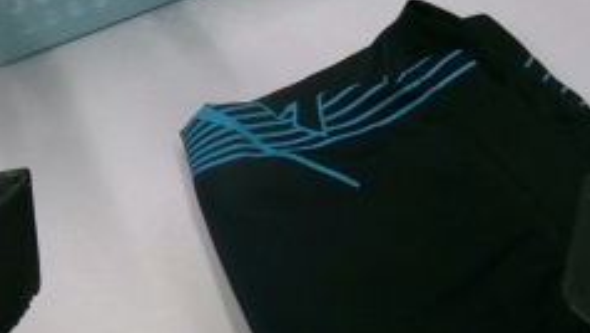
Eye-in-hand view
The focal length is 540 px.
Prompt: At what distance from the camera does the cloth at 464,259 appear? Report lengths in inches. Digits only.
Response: 7.8

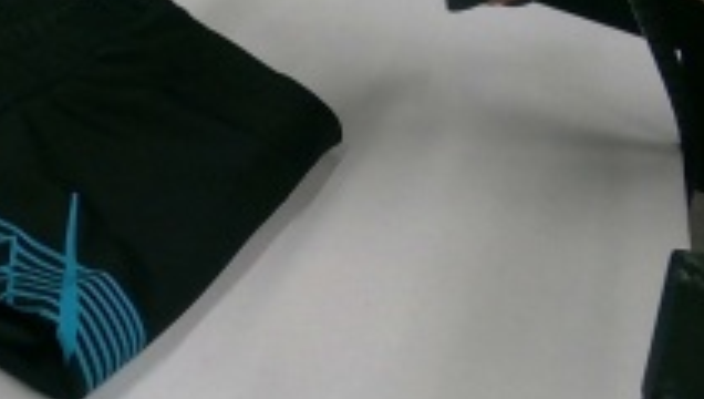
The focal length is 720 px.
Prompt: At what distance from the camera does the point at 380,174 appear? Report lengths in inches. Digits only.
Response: 14.3

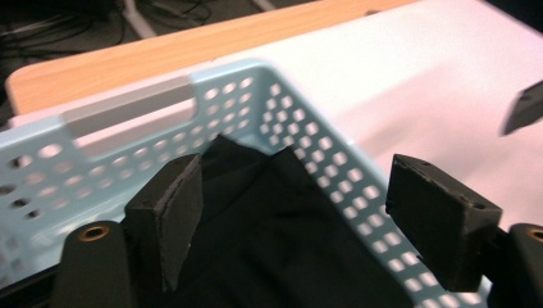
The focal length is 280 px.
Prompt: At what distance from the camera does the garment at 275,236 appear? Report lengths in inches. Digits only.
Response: 8.1

